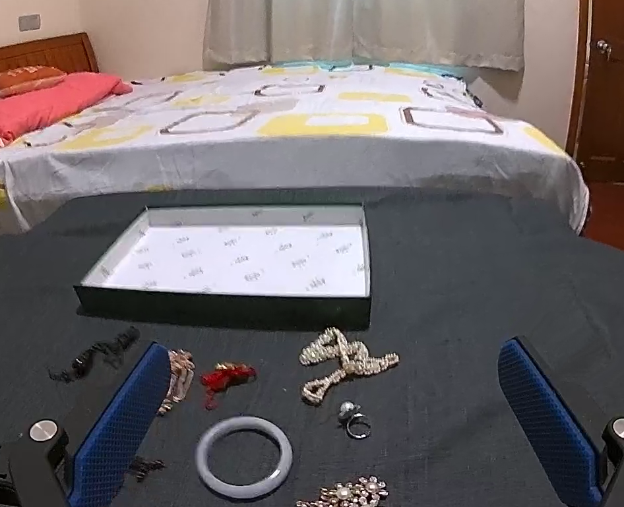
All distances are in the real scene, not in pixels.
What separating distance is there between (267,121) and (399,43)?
1.27m

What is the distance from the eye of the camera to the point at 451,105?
1041 millimetres

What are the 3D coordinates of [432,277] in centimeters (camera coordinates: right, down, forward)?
(13.6, 2.9, 44.5)

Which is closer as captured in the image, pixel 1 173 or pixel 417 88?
pixel 1 173

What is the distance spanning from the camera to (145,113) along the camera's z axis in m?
1.12

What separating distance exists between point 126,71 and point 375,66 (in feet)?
4.81

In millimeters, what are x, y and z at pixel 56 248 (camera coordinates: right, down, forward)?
(-400, -3, 542)

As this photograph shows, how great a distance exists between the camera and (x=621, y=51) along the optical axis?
156.9cm

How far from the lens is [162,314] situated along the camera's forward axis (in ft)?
1.31

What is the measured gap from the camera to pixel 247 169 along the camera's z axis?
73.7 cm

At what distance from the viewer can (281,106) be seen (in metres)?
1.00

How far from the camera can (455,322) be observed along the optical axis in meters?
0.38

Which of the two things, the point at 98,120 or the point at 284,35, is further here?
the point at 284,35

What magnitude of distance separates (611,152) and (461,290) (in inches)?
90.18

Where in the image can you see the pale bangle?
[245,456]

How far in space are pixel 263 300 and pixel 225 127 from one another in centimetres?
57.6

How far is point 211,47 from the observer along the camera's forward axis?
1.92 meters

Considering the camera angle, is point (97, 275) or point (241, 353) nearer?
point (241, 353)
